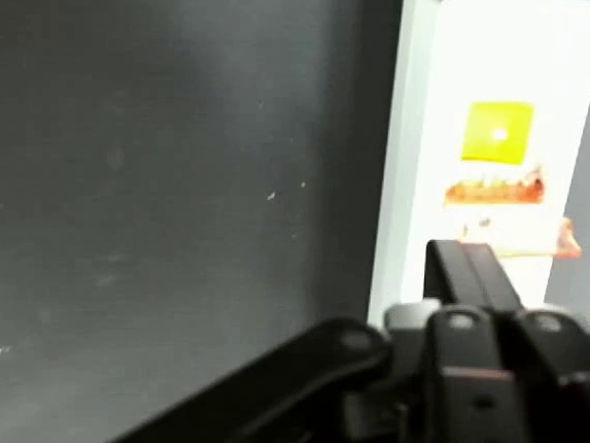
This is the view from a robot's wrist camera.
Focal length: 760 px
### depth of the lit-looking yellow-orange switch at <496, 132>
22.1 cm.

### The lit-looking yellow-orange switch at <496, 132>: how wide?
2.0 cm.

